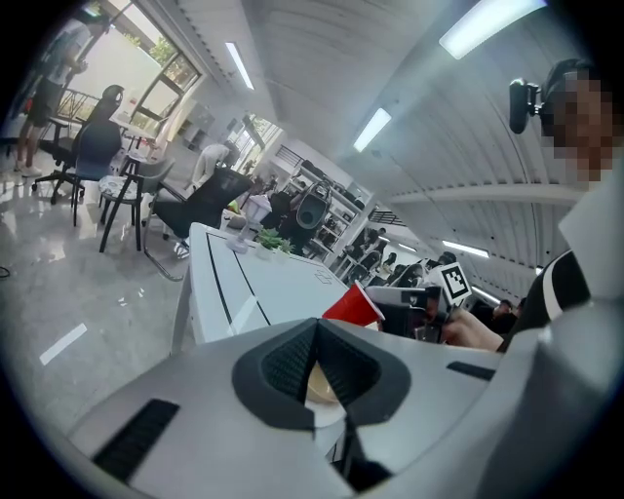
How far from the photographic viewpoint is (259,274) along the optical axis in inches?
16.03

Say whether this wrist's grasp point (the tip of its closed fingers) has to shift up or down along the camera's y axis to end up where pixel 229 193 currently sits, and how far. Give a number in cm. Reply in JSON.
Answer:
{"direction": "up", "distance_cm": 48.3}

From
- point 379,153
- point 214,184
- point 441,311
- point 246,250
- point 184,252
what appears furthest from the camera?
point 379,153

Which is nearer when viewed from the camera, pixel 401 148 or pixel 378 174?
pixel 401 148

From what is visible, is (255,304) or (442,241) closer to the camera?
(255,304)

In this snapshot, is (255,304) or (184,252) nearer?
(255,304)

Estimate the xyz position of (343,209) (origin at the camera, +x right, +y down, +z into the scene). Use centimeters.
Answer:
(79.0, -106.6, 379.5)

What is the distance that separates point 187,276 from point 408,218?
4.764 meters

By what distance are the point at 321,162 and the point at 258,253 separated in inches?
174.98

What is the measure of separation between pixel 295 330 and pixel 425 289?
22.6cm

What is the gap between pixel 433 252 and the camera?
3.773m

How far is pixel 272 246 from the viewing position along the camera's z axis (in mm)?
504

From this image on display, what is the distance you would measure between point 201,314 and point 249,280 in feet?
0.543

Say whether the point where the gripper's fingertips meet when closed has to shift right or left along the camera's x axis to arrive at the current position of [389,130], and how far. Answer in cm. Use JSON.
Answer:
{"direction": "right", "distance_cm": 115.8}

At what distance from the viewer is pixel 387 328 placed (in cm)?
22.2

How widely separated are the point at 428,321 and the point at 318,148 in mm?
4469

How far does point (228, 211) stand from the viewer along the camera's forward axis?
231.3cm

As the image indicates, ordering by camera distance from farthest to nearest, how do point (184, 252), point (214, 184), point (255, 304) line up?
point (184, 252), point (214, 184), point (255, 304)

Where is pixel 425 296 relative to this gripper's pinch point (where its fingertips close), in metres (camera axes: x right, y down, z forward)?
(0.173, 0.024, 0.090)

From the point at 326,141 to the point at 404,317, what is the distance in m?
3.942

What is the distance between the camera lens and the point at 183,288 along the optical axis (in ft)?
1.344

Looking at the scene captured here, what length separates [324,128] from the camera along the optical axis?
2.633m

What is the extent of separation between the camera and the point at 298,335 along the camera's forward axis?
81 mm

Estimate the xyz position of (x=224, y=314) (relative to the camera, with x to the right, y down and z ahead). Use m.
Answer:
(-0.154, 0.113, 0.221)

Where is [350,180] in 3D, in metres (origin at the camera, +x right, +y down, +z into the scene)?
(1.078, -2.018, 4.052)

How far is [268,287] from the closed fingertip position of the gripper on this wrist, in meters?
0.305

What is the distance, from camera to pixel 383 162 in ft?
8.472
